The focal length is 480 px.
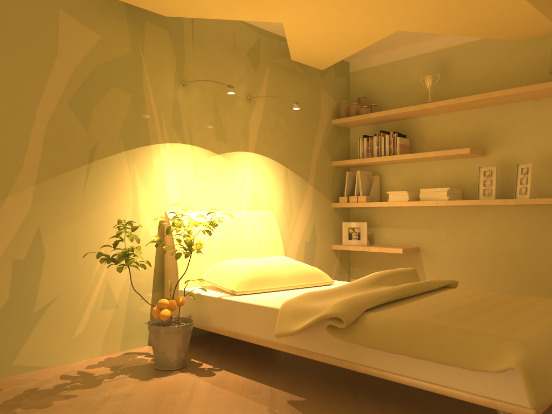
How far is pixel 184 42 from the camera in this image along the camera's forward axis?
3.39m

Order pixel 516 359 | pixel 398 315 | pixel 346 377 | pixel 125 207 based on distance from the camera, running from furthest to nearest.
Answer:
pixel 125 207 → pixel 346 377 → pixel 398 315 → pixel 516 359

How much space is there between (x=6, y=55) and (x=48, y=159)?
22.9 inches

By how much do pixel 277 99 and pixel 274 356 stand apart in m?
2.15

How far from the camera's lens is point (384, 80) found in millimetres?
4541

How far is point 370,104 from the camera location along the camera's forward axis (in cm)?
465

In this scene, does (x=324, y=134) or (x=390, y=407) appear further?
(x=324, y=134)

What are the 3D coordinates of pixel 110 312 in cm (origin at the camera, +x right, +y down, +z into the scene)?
(-103, 65, 297)

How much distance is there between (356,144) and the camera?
4756 millimetres

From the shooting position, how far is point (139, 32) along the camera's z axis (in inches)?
123

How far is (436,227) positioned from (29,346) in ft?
10.5

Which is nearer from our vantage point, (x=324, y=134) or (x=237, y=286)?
(x=237, y=286)

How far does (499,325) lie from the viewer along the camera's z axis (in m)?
1.88

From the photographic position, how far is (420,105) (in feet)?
13.0

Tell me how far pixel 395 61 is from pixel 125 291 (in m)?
3.15

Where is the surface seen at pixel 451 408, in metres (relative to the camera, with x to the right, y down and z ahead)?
(0.78, 0.90, 2.13)

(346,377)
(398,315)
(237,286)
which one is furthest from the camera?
(237,286)

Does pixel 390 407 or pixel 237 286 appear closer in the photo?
pixel 390 407

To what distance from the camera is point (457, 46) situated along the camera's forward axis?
4049mm

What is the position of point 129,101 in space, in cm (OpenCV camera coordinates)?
(-94, -68, 308)

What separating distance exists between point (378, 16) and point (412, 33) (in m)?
1.09

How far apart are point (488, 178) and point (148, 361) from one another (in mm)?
2800

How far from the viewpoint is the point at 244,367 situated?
2.70 meters
